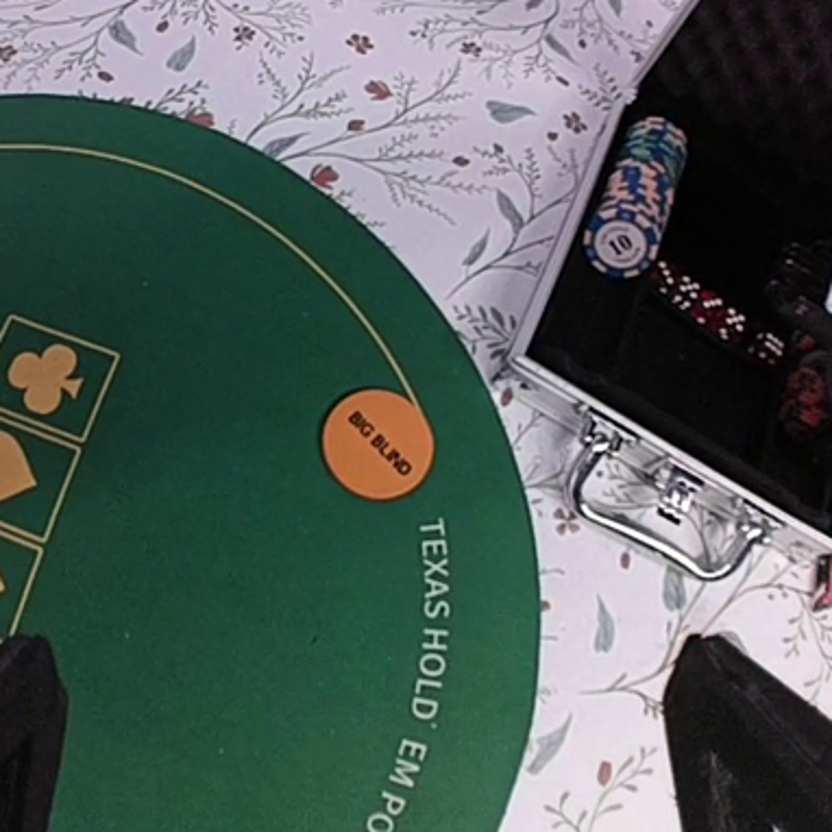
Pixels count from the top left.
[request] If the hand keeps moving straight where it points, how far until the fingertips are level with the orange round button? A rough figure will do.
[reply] 20 centimetres
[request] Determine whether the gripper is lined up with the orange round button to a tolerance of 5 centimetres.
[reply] No
